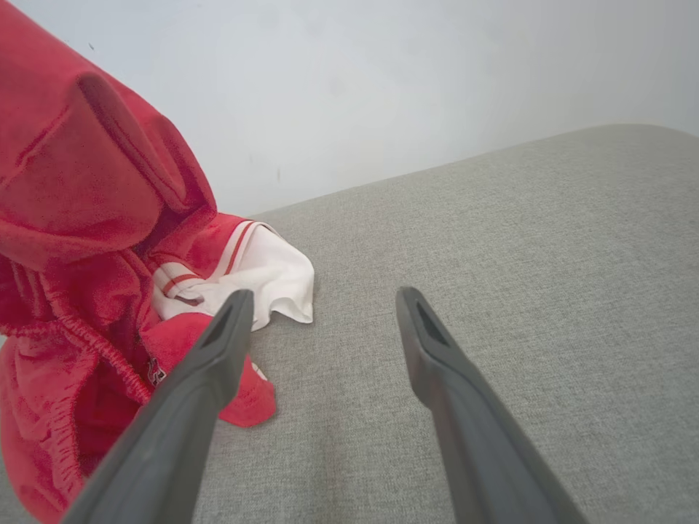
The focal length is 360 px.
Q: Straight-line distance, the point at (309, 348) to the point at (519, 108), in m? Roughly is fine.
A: About 0.52 m.
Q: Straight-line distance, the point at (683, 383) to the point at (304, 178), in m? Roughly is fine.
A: About 0.53 m.
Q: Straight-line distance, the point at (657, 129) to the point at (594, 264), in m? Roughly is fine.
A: About 0.29 m.
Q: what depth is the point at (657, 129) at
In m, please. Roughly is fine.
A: Somewhere near 0.39 m.
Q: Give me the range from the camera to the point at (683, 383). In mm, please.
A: Around 146 mm.
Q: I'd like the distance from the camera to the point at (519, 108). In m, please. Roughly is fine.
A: Around 0.55 m.
